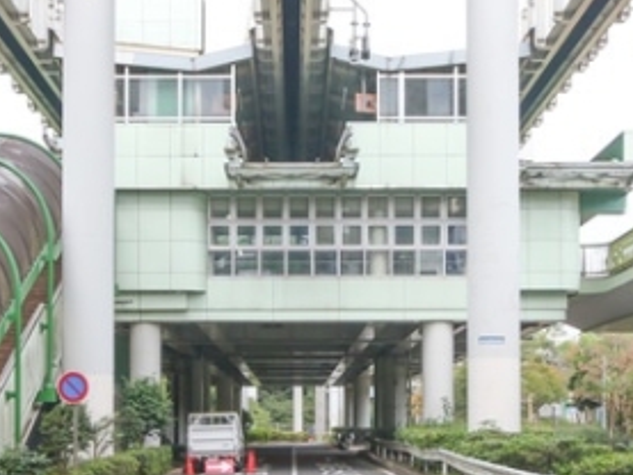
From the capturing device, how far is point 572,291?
4527cm

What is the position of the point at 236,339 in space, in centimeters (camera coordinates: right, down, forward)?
(-339, 430, 5823)

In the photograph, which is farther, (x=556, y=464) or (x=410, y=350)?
(x=410, y=350)

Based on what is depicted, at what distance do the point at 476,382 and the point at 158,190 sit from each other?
1535 cm

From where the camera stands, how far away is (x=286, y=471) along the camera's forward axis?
4427 cm

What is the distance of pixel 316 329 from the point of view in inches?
2132

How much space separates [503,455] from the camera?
24275 mm

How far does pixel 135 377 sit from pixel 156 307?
244 centimetres

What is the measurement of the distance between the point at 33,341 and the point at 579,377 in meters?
44.4

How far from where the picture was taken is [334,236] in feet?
151

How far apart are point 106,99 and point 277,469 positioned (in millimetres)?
16614

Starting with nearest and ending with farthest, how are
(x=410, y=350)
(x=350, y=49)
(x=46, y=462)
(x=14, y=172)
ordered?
(x=46, y=462)
(x=14, y=172)
(x=350, y=49)
(x=410, y=350)

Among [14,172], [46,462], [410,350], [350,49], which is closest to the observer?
[46,462]

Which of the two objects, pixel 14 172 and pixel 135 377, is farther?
pixel 135 377

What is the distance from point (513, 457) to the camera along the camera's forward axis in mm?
23997

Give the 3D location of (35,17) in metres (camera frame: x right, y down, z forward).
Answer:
(-7.99, -6.26, 38.68)

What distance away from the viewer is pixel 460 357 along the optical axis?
73069mm

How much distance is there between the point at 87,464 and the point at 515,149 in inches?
518

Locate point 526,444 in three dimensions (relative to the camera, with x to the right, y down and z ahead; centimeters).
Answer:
(367, 361, 2430)

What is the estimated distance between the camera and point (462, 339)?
198 ft

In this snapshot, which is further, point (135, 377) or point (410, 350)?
point (410, 350)

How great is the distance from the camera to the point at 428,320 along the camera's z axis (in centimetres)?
4578

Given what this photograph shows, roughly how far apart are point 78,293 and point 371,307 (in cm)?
1295
